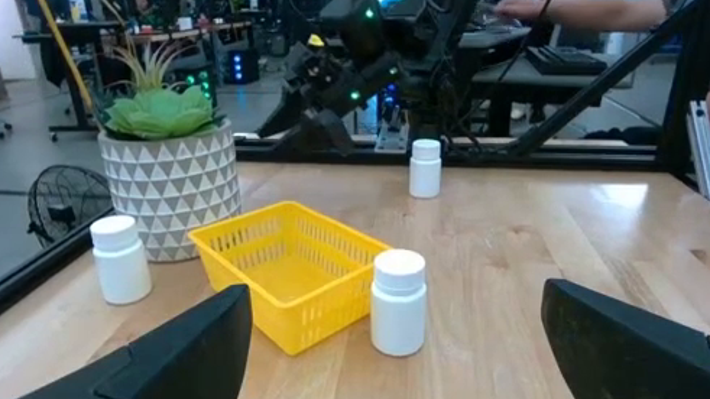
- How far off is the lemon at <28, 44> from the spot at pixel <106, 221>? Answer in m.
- This photo doesn't show any lemon.
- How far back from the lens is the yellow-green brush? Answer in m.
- This image doesn't seem to have a yellow-green brush in it.
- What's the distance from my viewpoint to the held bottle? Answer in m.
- I'd need a view that shows the held bottle, and this one doesn't.
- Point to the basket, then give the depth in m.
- <289, 268>, 0.456 m
